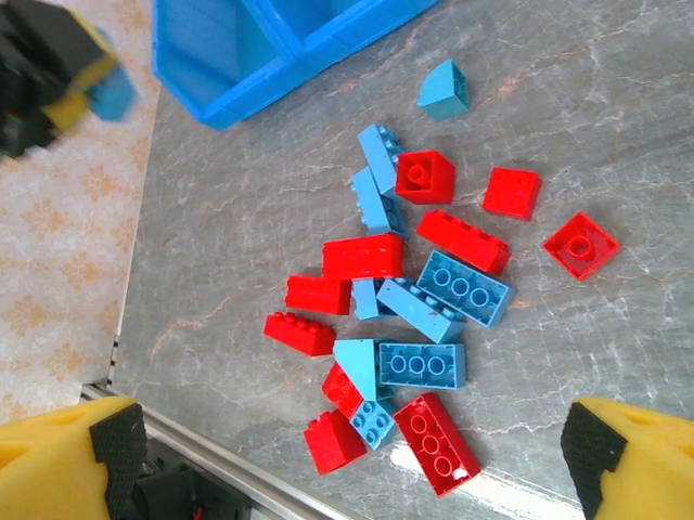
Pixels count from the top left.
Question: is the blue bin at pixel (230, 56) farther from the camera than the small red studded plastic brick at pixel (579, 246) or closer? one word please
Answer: Farther.

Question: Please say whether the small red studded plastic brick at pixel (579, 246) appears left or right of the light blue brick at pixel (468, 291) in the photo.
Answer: Right.

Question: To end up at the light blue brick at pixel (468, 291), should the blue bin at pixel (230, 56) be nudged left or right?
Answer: Right.

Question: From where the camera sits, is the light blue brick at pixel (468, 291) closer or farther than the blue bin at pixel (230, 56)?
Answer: Closer.

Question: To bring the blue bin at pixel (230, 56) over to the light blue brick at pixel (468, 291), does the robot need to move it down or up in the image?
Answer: Down.

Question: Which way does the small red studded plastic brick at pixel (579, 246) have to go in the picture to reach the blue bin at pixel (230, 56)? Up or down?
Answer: Up.

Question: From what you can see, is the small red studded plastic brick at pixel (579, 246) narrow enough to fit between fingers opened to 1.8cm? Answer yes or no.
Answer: No.

